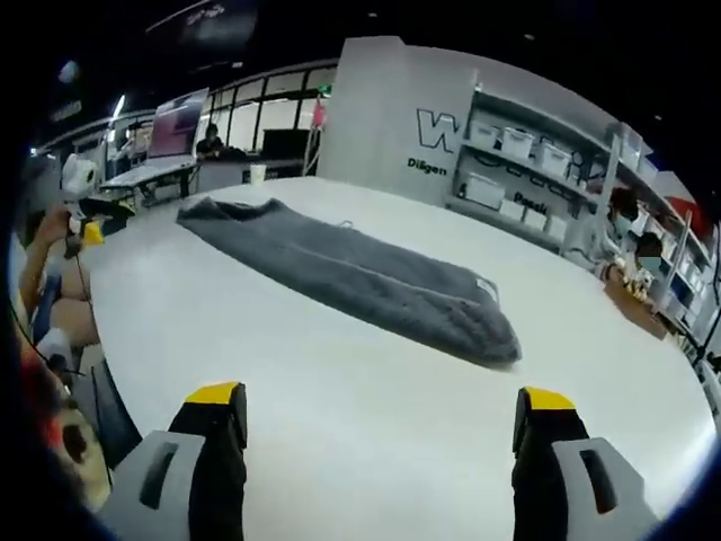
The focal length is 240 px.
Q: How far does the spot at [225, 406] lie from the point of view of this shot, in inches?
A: Estimated at 2.9 in.
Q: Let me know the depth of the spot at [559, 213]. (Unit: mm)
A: The spot at [559, 213] sits about 2038 mm away.
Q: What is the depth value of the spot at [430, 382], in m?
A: 0.212 m or so.
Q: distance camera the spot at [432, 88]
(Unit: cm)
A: Roughly 200.7 cm from the viewpoint.
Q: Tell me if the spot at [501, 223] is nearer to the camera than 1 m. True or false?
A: False.
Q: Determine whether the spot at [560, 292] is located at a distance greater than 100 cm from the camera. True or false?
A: False.
